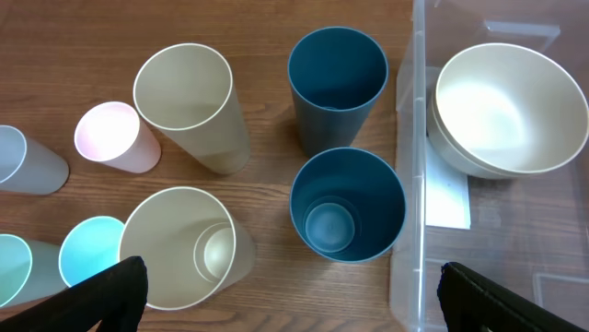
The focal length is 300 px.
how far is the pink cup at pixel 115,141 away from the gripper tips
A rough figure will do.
36 cm
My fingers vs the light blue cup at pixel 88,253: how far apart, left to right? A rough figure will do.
left: 24 cm
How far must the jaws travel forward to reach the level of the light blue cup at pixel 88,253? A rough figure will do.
19 cm
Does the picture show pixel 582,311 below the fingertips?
yes
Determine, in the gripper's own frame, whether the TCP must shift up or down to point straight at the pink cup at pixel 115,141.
down
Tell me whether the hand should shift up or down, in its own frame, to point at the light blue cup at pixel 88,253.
down
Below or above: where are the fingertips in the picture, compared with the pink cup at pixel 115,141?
below
